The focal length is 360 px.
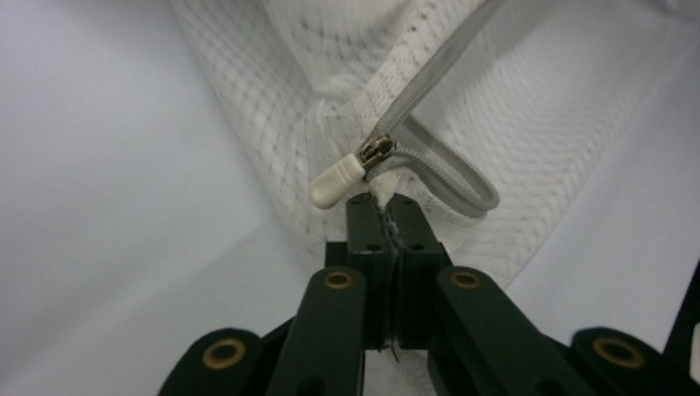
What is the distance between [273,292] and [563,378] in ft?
0.315

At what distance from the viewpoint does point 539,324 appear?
5.33 inches

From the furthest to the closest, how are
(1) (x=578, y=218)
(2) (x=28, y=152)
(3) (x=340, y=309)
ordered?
(1) (x=578, y=218)
(2) (x=28, y=152)
(3) (x=340, y=309)

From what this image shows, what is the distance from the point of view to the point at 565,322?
0.454 feet

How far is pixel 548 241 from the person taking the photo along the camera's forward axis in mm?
149

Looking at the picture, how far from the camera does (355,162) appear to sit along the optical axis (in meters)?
0.108

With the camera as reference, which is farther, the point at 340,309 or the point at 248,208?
the point at 248,208

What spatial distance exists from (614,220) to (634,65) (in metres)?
0.111

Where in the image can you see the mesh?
[273, 106]

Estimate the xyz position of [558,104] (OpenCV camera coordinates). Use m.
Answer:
(0.111, -0.050, 0.190)

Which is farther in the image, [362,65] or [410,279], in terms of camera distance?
[362,65]

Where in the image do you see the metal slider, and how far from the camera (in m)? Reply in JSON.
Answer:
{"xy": [377, 152], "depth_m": 0.113}

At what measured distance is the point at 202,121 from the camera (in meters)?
0.149

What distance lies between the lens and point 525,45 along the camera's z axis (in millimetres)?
198

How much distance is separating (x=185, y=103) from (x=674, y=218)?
22.6 centimetres

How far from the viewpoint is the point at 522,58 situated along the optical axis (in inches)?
7.68

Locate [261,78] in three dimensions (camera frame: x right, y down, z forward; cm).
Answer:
(-3.5, -4.7, 14.1)

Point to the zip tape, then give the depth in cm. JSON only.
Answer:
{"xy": [446, 177], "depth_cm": 13.5}

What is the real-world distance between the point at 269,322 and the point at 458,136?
0.365 ft

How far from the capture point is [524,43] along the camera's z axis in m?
0.198
